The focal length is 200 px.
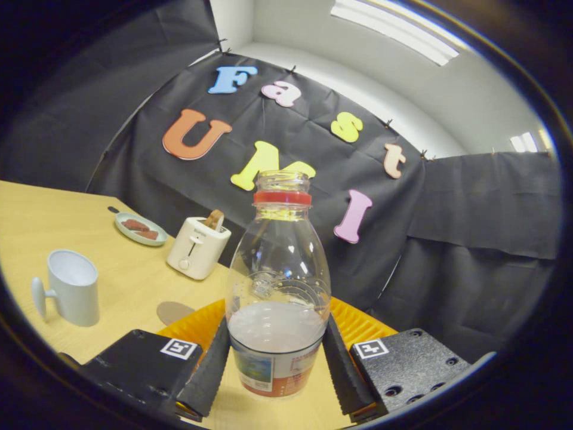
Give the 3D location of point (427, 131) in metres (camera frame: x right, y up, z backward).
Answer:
(1.301, 0.884, -1.272)

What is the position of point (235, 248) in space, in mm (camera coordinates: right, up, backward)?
(-215, -160, -796)

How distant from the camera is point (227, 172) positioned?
0.83 m

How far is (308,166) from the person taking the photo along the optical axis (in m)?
0.94

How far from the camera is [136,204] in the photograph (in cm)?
70.4

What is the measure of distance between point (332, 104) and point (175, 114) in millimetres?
928

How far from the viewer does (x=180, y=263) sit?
421 millimetres

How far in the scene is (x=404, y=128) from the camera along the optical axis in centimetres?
119.6

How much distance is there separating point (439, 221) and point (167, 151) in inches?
59.30

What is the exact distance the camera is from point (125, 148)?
2.286 ft

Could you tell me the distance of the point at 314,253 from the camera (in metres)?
0.10

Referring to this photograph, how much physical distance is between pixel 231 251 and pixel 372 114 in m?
1.33

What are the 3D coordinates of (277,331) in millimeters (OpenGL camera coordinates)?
(-4, -67, -81)

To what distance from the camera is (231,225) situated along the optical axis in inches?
31.69

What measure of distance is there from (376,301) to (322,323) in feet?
3.65

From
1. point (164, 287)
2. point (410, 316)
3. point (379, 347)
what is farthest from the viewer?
point (410, 316)

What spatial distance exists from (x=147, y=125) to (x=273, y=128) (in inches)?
27.18

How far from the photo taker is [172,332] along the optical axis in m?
0.07

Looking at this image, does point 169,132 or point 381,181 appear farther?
point 381,181

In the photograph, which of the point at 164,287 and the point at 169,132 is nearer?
the point at 164,287

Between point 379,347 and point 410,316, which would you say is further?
point 410,316

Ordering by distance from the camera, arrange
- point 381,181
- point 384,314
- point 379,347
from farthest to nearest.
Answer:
point 381,181 → point 384,314 → point 379,347

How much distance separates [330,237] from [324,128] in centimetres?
68.7
